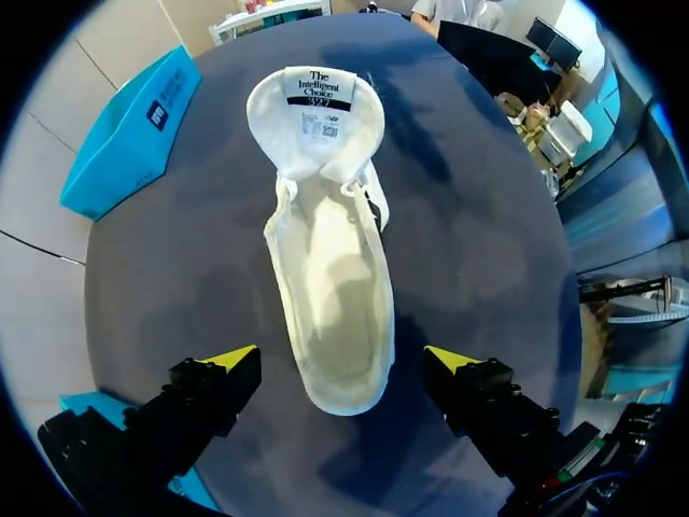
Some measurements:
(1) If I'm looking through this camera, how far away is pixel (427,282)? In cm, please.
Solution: About 23.0 centimeters.
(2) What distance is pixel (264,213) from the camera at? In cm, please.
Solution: The depth is 25.8 centimeters.
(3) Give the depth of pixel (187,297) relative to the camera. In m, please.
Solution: Maybe 0.243 meters.
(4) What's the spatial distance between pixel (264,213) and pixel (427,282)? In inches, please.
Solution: I'd say 8.0 inches.
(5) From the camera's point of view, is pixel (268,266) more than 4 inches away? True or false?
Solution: True
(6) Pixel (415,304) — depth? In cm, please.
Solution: Close to 22.6 centimeters.
